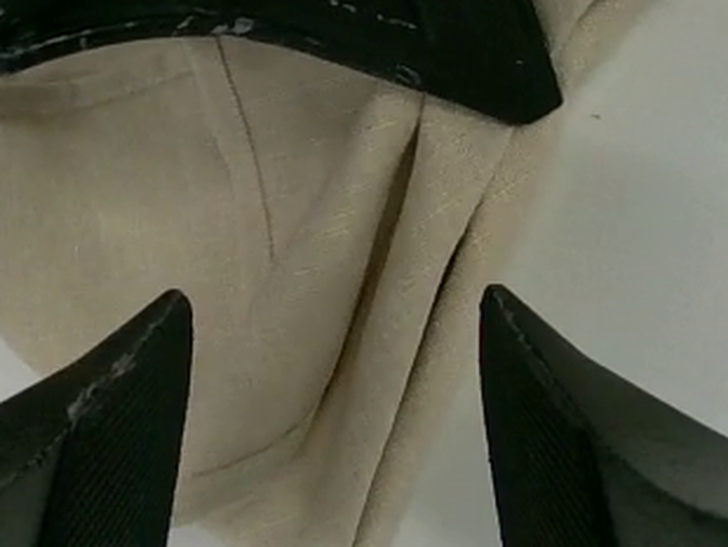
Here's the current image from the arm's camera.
[request] Am I right that pixel 459,31 is closer to the camera than pixel 344,304, or not?
A: Yes
B: No
[reply] A
[request] Check whether the distance from the camera to pixel 564,311 exceeds 400 millimeters.
A: No
B: Yes
[reply] A
[request] what is distance between pixel 381,419 and pixel 301,362
A: 24 millimeters
B: 36 millimeters
[reply] A
[request] Which one is less deep in the scene, pixel 381,419 or pixel 29,529?
A: pixel 29,529
B: pixel 381,419
[reply] A
[request] For this image, determine the depth of pixel 301,362.
A: 228 millimeters
B: 392 millimeters
[reply] A
[request] What's the depth to pixel 583,172?
A: 219 millimeters
B: 477 millimeters
[reply] A
[request] Report the point-to-point distance between pixel 583,172 and pixel 29,529.
A: 111 millimeters
B: 170 millimeters
[reply] B
[request] From pixel 564,311, how far is pixel 459,31?
A: 125 millimeters
B: 71 millimeters
[reply] B
